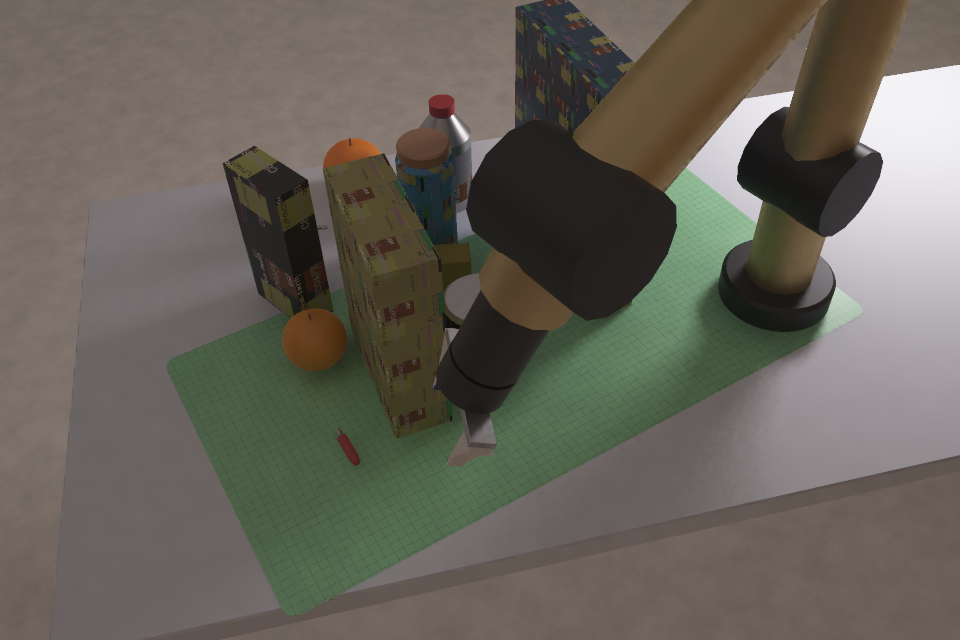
The point at 335,110 is at a depth of 2.584 meters.
The point at 782,135 lies at a distance from the point at 843,240 of about 0.265 meters.
The box at pixel 279,232 appears at a camera distance of 0.915 meters.
